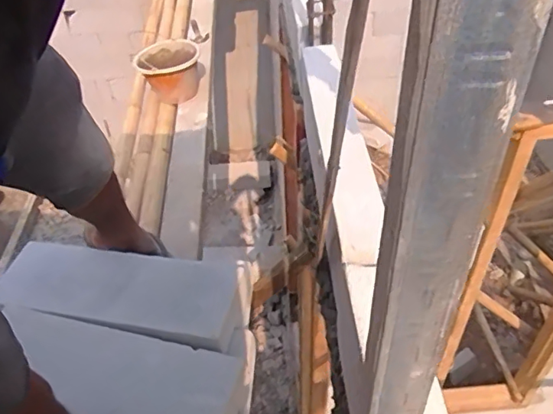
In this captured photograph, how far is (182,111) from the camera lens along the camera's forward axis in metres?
1.846

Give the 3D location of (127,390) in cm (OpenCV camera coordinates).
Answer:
(-27.1, 33.4, 93.2)

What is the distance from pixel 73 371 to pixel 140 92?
3.782 ft

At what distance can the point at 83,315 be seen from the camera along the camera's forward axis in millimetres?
1031

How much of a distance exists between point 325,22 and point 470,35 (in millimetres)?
1010

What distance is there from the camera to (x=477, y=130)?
182 millimetres

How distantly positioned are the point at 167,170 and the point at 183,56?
1.466 ft

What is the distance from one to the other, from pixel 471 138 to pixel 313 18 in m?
1.015

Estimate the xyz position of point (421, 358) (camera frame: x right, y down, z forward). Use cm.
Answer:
(7.8, 8.2, 28.1)

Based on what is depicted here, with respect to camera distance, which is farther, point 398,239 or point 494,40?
point 398,239

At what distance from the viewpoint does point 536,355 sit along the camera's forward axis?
1.998m

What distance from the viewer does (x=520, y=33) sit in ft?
0.515

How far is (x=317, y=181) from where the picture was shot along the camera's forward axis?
40.94 inches

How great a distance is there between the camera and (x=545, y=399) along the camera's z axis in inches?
87.41

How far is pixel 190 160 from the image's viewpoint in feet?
5.821

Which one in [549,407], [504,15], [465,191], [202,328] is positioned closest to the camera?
[504,15]

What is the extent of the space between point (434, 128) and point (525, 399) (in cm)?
241.0

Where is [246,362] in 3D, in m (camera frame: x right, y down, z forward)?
(-0.062, 0.323, 1.072)

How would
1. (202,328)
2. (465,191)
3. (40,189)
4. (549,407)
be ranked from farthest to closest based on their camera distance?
1. (549,407)
2. (202,328)
3. (40,189)
4. (465,191)

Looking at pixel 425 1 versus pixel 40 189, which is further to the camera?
pixel 40 189

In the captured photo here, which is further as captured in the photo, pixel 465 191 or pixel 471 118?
pixel 465 191

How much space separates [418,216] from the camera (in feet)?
0.693

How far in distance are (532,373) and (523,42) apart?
84.28 inches
